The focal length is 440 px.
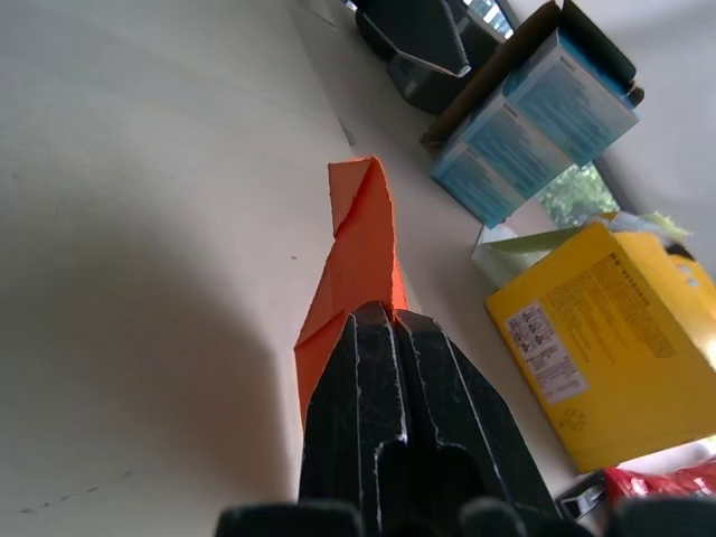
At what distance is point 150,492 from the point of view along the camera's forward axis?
144 millimetres

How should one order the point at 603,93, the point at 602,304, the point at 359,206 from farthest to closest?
1. the point at 603,93
2. the point at 602,304
3. the point at 359,206

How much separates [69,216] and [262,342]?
0.098 m

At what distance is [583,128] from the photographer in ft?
1.186

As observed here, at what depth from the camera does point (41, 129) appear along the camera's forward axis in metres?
0.199

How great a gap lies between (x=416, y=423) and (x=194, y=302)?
0.156 m

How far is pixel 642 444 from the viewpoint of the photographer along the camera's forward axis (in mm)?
260

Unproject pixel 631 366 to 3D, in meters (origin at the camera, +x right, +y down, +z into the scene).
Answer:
(0.166, 0.062, 0.265)

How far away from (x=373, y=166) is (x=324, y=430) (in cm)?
8.9

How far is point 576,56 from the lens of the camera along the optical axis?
0.345 meters

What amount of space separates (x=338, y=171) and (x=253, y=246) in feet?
0.344

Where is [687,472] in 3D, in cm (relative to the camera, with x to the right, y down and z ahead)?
(22.0, 13.9, 29.0)

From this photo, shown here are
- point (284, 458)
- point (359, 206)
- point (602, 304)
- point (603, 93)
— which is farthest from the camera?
point (603, 93)

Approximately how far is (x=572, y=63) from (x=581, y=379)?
24.2cm

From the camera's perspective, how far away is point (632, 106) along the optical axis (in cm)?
34.8

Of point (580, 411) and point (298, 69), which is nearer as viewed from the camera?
point (580, 411)

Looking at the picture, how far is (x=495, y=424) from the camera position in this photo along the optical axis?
6.2cm

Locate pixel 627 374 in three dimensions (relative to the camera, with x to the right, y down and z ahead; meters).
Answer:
(0.165, 0.067, 0.266)

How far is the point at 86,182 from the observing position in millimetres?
198

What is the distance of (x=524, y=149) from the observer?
0.388m

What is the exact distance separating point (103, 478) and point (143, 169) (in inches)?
5.80

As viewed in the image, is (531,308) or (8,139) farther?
(531,308)
